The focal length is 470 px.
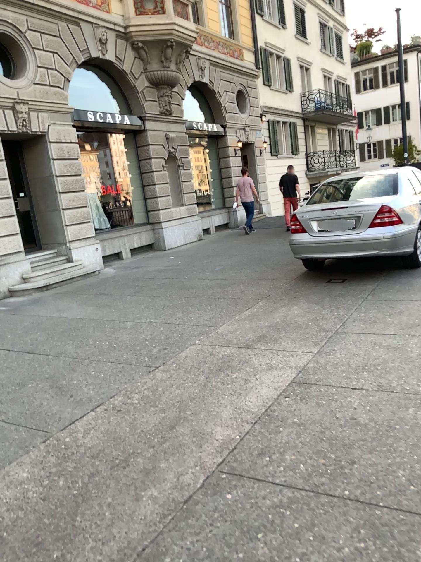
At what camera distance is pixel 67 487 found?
2523mm

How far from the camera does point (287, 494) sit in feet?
7.23

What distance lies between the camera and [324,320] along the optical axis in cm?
472

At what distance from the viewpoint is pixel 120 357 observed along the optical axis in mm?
4414

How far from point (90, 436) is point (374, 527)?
1.82 meters

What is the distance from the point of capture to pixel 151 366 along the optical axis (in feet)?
13.5

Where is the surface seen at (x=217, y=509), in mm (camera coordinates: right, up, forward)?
(27, -1070, 2170)

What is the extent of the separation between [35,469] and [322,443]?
166cm

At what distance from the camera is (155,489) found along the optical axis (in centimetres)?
238

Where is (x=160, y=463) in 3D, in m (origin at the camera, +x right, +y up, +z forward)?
(-0.29, -1.03, 2.61)

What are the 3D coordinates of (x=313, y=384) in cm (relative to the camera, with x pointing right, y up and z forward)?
(73, -74, 331)

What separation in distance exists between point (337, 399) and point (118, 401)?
5.20ft

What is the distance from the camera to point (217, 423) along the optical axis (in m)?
2.96

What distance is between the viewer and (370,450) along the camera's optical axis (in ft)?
8.00

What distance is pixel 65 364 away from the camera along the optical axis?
4398mm

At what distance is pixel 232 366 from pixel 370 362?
3.61 feet
